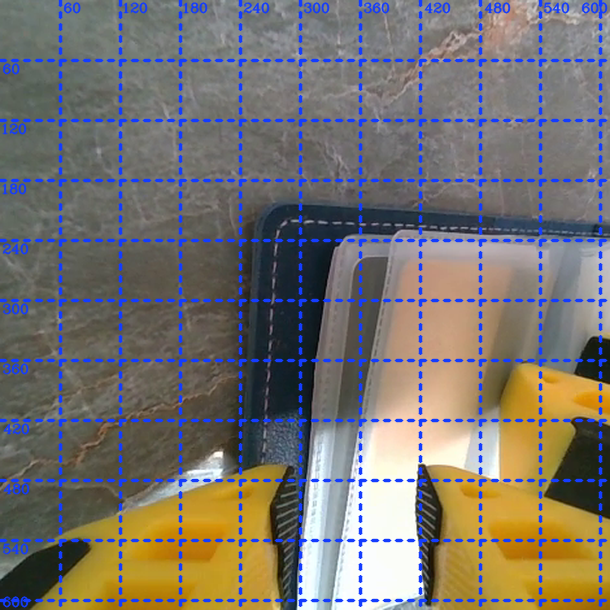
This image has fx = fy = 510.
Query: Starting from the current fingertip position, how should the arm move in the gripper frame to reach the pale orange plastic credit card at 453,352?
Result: Right by 2.2 centimeters; up by 1.0 centimeters; forward by 3.2 centimeters
